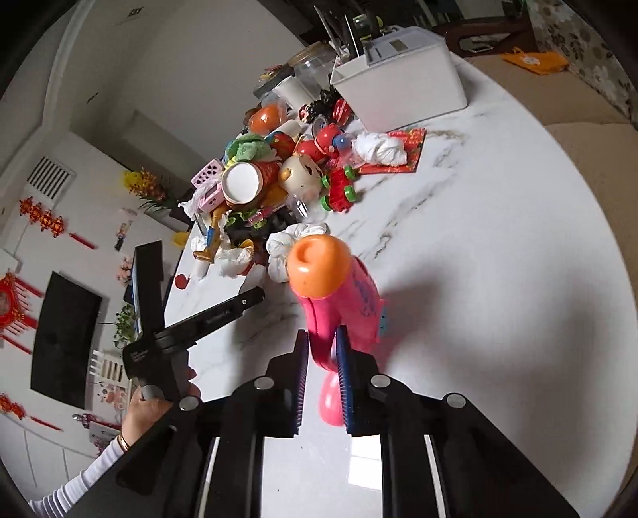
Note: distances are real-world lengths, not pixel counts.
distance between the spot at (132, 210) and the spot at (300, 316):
302 centimeters.
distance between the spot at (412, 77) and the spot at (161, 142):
437 centimeters.
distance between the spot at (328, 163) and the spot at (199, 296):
33 centimeters.
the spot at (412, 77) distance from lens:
21 centimeters.
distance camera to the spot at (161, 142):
297 centimeters.
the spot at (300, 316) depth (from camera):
26 centimeters.
